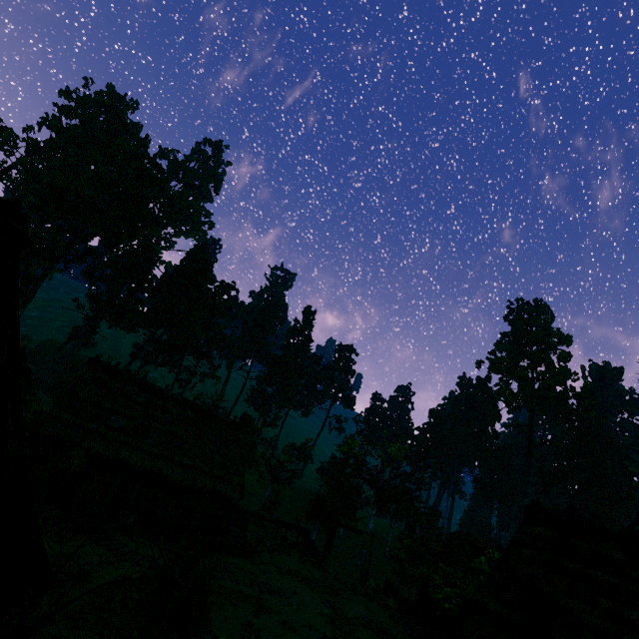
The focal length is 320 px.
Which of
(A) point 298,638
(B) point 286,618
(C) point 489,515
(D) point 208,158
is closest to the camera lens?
(A) point 298,638

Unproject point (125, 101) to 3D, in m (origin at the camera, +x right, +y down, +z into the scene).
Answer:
(-38.98, -43.79, 64.12)

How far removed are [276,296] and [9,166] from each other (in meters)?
50.3

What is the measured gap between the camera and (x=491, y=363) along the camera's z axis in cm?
6319

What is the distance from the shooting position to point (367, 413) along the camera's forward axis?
238ft

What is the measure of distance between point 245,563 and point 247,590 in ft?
14.7

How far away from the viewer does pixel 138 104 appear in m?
64.9

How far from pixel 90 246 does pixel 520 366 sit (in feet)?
236

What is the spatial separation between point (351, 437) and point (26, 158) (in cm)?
6366

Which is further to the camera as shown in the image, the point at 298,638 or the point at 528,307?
the point at 528,307

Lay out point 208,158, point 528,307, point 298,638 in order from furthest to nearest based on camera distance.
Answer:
point 208,158
point 528,307
point 298,638

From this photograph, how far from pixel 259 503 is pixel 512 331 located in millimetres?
59494

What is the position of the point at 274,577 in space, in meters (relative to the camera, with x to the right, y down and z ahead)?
(-2.74, 15.59, 19.30)

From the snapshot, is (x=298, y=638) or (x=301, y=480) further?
(x=301, y=480)

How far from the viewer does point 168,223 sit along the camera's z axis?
6144 cm

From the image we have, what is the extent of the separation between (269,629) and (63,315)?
302 feet

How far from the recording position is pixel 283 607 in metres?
15.9

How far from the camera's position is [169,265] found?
69062 mm

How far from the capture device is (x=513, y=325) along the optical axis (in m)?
64.3

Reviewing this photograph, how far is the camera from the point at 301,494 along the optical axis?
51.4m

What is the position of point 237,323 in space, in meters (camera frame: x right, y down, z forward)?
(-19.21, 1.05, 74.50)

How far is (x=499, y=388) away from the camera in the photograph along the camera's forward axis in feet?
202

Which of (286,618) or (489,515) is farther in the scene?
(489,515)
